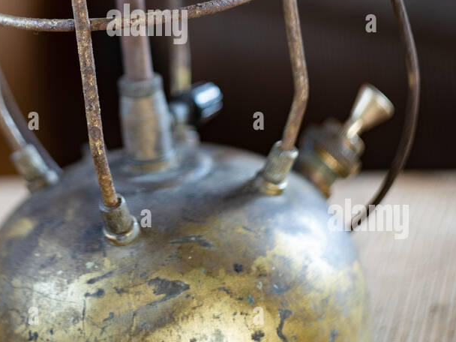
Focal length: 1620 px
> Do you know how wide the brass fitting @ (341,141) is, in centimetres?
2.2 centimetres
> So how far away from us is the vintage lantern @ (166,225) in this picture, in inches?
24.6 inches
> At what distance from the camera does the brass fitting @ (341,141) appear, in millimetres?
699 millimetres
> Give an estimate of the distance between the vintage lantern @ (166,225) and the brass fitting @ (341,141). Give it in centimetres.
11.1 centimetres
